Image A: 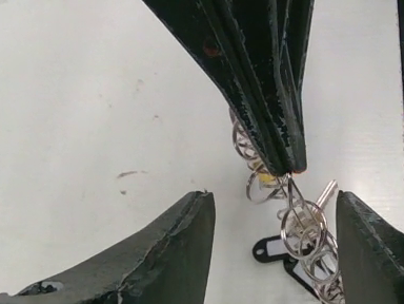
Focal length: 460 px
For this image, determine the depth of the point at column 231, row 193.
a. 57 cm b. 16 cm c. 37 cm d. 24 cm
c.
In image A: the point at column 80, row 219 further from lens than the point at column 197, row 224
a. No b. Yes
b.
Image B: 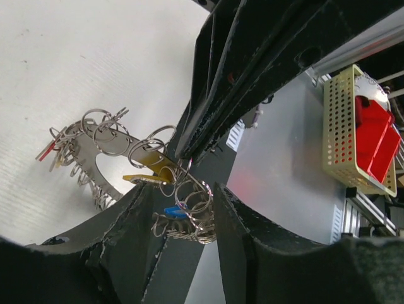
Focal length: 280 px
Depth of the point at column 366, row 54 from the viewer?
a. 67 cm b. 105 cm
a.
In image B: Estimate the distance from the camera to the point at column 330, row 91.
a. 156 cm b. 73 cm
b.
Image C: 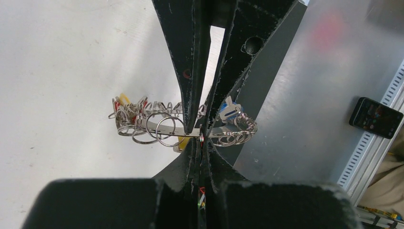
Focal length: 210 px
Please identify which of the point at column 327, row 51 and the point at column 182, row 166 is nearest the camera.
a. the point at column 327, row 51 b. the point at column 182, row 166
b.
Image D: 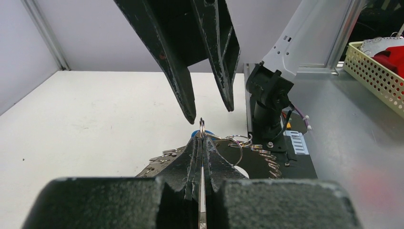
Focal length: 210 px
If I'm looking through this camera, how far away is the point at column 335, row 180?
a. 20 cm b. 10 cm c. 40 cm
c.
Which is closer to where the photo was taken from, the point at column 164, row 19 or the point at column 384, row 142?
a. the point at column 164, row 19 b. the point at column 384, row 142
a.
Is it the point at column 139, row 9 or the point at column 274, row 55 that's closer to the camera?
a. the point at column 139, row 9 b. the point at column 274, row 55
a.
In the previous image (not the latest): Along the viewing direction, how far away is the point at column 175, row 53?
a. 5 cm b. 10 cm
b.
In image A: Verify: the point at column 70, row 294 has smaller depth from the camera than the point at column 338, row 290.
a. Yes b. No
a.
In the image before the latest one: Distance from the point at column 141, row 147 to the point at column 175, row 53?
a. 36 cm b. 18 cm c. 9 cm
a.
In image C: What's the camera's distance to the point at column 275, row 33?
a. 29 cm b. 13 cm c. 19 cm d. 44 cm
d.
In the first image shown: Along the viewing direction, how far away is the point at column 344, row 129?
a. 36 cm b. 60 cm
a.
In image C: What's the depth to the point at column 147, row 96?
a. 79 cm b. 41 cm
b.
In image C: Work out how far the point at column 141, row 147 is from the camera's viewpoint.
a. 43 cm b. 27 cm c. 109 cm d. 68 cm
a.
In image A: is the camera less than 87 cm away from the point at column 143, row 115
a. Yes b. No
a.
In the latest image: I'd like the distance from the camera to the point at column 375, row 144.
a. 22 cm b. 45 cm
b.
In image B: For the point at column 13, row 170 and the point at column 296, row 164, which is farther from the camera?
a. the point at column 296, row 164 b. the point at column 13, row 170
a.
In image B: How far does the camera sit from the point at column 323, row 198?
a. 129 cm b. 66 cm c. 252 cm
b.
